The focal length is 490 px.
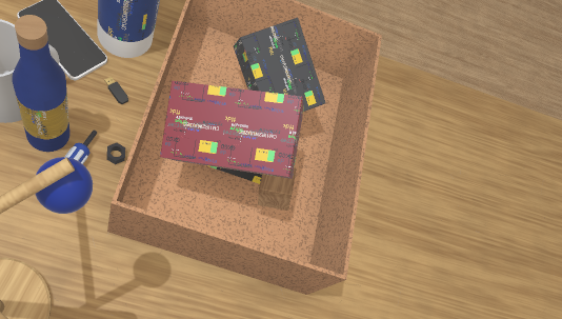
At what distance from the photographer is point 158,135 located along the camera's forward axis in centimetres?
72.2

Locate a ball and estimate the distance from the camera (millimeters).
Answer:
(66, 188), 330 millimeters

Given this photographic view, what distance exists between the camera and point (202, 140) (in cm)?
58.6

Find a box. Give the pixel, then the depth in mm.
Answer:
(233, 128), 584 mm

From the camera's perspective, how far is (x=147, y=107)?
0.604m

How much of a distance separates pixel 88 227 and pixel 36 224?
0.224 feet

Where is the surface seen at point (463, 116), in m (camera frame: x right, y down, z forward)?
(0.336, -0.078, 0.966)

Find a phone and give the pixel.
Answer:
(67,39)

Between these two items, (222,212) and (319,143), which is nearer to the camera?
(222,212)

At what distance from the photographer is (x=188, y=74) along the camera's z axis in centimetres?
78.6

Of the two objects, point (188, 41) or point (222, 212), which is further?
point (188, 41)

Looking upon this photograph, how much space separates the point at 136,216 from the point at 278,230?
0.794 ft

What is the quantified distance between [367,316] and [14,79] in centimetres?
57.6

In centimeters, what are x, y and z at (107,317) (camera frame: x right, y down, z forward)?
(-22.3, 20.4, 59.3)

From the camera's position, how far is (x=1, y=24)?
590 millimetres

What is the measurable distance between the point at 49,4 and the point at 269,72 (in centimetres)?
36.6

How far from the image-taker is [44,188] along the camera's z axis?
0.328 m

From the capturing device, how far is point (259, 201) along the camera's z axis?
67.4 cm

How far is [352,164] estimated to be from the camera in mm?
711
